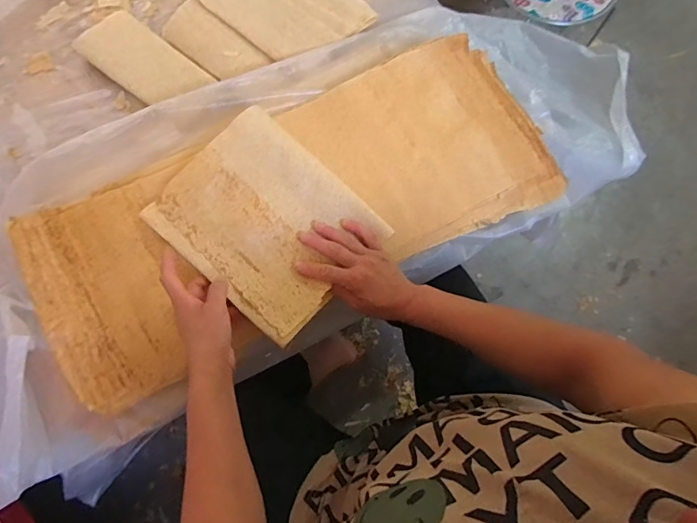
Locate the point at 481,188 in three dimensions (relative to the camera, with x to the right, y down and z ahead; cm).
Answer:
(19.7, -10.8, 66.5)

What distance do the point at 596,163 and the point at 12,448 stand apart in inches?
34.18

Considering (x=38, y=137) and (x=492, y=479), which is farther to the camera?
(x=38, y=137)

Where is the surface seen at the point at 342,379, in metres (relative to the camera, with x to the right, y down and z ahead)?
(-0.015, 0.285, 1.081)

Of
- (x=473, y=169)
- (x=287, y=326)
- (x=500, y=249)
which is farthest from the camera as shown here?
(x=500, y=249)

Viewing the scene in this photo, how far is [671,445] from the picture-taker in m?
0.269

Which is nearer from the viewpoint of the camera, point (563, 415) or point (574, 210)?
point (563, 415)

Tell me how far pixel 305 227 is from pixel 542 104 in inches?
17.97

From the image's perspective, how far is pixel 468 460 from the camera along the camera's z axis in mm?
327

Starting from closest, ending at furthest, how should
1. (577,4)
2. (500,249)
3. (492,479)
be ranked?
(492,479)
(577,4)
(500,249)

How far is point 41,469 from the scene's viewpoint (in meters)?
0.526

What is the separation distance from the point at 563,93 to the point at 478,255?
49.0 centimetres

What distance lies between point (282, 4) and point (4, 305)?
0.623 metres

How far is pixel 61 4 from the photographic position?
82.4 centimetres

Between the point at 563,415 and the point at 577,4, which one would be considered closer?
the point at 563,415

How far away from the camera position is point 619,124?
73.4cm

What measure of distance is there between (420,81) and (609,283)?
0.849 metres

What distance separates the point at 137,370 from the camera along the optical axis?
1.833 feet

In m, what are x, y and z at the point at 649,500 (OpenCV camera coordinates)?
(0.165, 0.131, 0.246)

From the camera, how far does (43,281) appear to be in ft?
1.861

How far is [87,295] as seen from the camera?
57.1cm

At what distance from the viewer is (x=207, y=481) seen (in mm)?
425

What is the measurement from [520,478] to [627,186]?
1.205m
